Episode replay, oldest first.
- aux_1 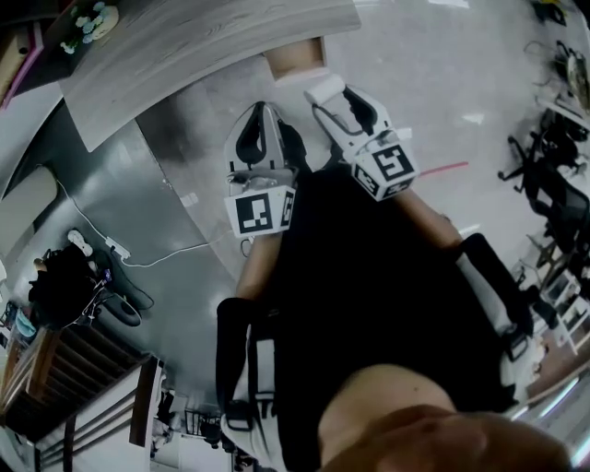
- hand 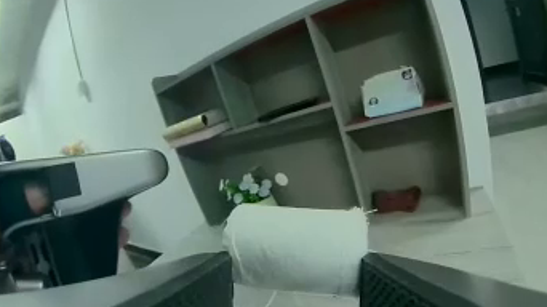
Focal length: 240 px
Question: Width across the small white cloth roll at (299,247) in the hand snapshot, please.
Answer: 2.9cm

